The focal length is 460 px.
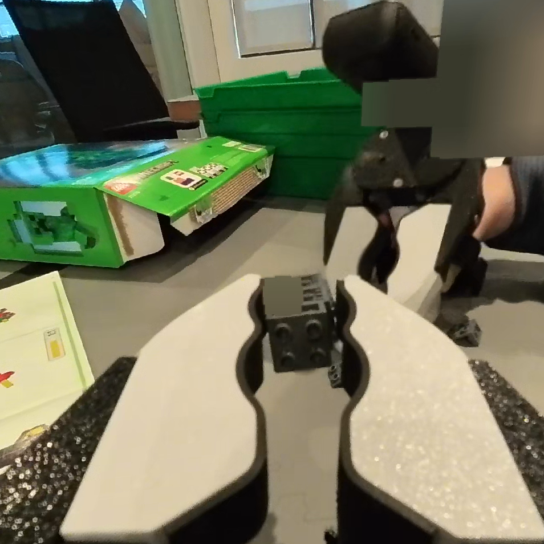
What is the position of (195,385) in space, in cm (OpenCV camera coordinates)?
(-1.4, 2.2, 8.7)

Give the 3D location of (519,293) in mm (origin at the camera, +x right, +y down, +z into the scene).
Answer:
(175, 17, 312)

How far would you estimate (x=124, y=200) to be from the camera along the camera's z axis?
41.8cm

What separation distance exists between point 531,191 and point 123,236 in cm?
32.7

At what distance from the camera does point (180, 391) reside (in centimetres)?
8.6

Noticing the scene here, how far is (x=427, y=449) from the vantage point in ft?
0.235

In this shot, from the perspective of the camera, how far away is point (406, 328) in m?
0.101

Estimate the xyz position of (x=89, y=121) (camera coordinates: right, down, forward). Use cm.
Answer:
(-46.6, -37.9, 126.8)

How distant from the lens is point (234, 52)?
4255 mm

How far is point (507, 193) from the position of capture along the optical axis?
289mm

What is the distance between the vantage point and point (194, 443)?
7.5cm

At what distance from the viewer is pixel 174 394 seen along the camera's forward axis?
8.5 centimetres

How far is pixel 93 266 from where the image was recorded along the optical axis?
0.452 m
